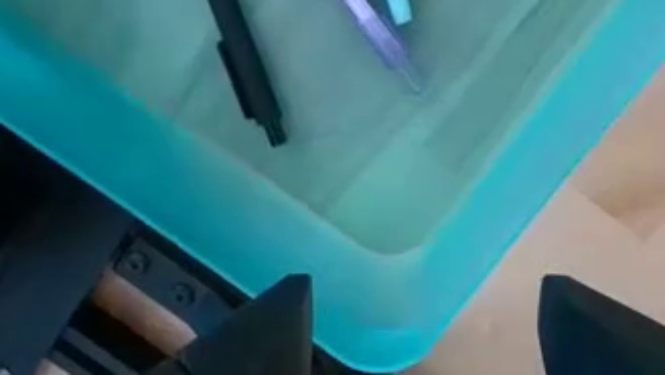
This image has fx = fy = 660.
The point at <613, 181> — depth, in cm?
The z-distance from the camera to the point at <613, 181> is 23.4 cm.
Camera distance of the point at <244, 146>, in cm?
The photo places the point at <244, 146> at a depth of 25.3 cm.
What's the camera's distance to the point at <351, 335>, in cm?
The distance between the lens and the point at <351, 335> is 20.7 cm.
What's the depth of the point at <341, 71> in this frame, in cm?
The distance between the camera and the point at <341, 71> comes out to 24.1 cm.
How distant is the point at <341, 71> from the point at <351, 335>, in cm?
As the crow flies, the point at <351, 335> to the point at <341, 71> is 9.5 cm.
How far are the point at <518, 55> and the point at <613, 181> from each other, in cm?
A string stretched from the point at <518, 55> to the point at <613, 181> would measure 5.8 cm.
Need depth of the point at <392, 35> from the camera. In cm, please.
The estimated depth of the point at <392, 35> from the camera is 22.9 cm.
